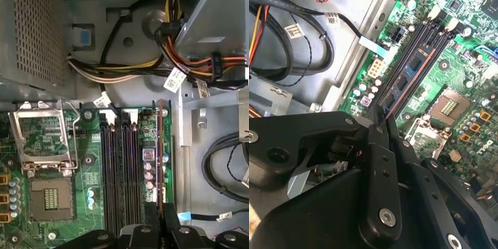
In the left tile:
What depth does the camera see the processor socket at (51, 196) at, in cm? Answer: 25.4 cm
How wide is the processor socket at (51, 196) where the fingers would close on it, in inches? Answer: 1.5 in
